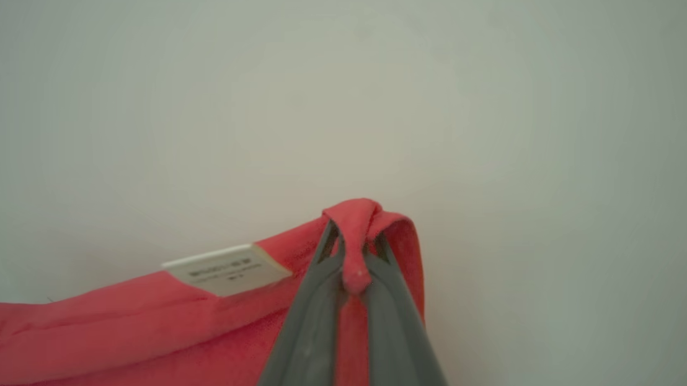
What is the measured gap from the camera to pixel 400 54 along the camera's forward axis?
0.696 feet

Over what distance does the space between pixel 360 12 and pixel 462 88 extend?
0.285ft

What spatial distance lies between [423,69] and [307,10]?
0.094m

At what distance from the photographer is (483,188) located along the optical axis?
9.13 inches

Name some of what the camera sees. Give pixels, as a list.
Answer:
- label (228, 271)

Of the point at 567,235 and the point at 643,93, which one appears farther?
the point at 567,235

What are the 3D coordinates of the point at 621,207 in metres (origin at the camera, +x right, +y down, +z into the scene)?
(0.206, 0.010, 0.208)

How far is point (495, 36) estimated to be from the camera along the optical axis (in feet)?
0.605

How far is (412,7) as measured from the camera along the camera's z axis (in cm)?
19.6

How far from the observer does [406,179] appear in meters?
0.243

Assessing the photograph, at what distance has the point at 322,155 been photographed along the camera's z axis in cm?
26.3

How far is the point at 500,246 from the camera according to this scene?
0.800ft

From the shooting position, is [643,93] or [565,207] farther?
[565,207]

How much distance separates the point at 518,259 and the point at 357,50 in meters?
0.210

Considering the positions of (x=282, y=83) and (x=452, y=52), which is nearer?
(x=452, y=52)

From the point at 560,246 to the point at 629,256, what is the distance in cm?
5.3

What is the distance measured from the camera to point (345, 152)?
10.02 inches

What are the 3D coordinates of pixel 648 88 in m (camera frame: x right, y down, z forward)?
(0.187, -0.065, 0.171)
